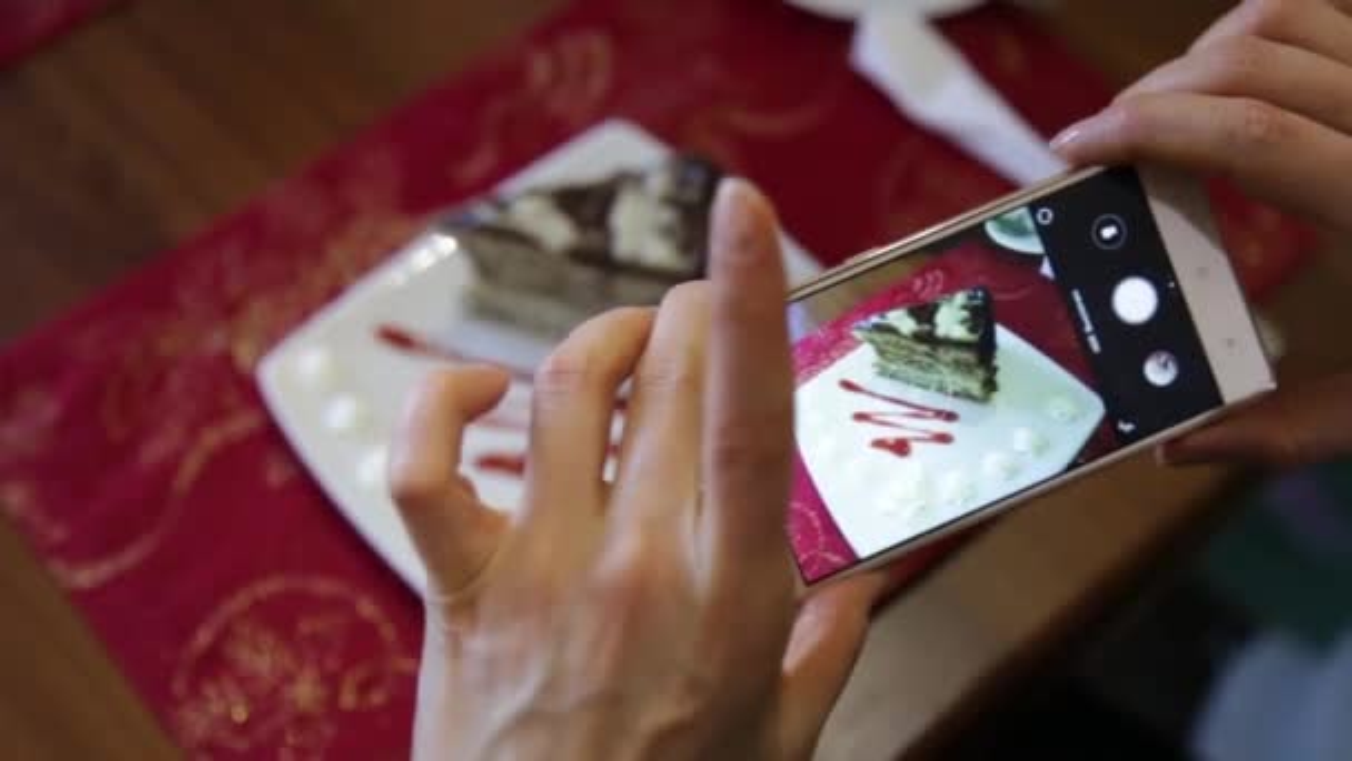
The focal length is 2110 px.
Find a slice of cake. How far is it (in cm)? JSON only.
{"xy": [588, 243], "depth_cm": 78.0}
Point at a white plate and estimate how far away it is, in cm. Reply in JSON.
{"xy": [379, 379], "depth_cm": 77.5}
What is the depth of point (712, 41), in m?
0.872
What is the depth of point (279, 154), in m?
0.833
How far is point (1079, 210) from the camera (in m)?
0.652
